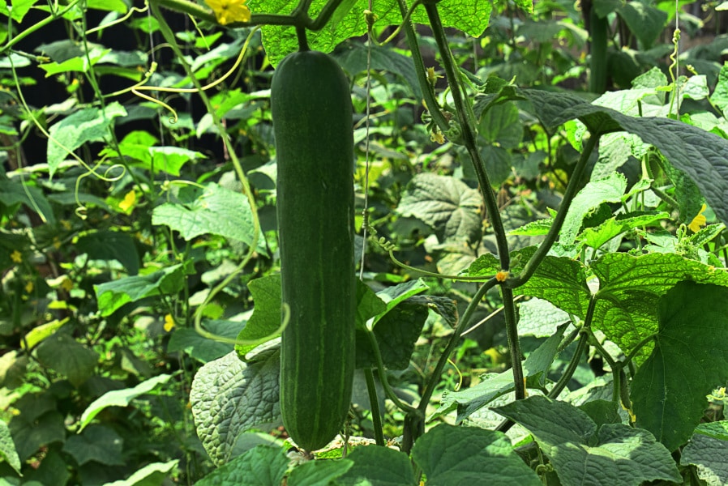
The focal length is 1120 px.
Q1. What's the range from the camera to the bright green leaf at (234, 400)? [inches] Just the number.
A1. 36.5

Q2. Who is nearer to the camera, the large green leaf at (502, 381) or the hanging cucumber at (316, 245)?
A2. hanging cucumber

Q3. How far does the camera sit from point (575, 279)? [inches] Just the number.
A3. 36.8

Q4. Determine whether point (315, 415) is located at a distance greater than 20 in from the camera.
A4. Yes

Q5. Check: point (290, 151) nearer than 10 in to camera?
A5. No

Q6. How long would a straight line from the large green leaf at (502, 381) to the bright green leaf at (234, 400) be? [inches] Just the number.
A6. 9.6

